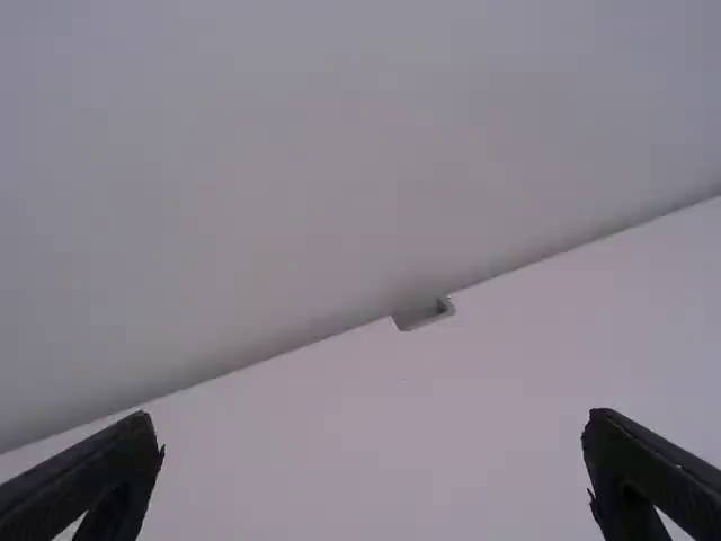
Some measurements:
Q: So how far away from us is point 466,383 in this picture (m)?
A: about 0.408 m
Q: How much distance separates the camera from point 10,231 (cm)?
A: about 34.9 cm
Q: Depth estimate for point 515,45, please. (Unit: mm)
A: about 395 mm
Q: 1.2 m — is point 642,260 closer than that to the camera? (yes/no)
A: yes
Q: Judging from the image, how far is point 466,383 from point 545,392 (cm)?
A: about 6.9 cm
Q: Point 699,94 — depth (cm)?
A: about 49.2 cm
